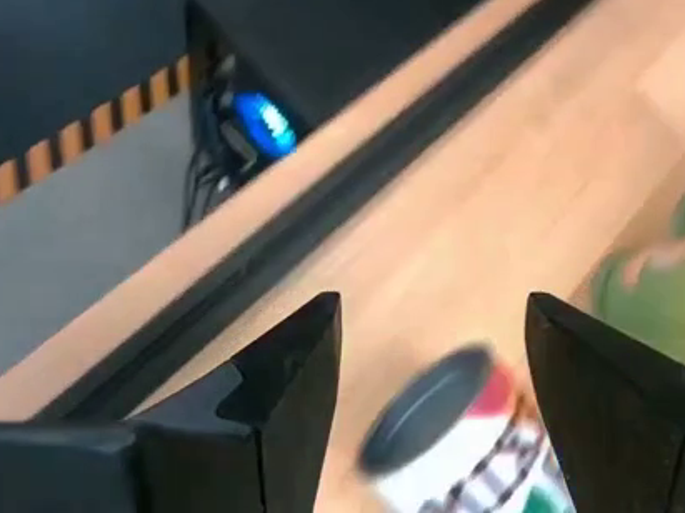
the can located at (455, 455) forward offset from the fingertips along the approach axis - 4 centimetres.
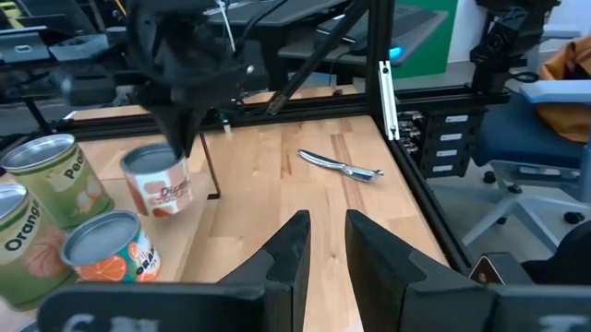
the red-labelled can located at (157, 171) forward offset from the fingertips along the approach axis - 18 centimetres.
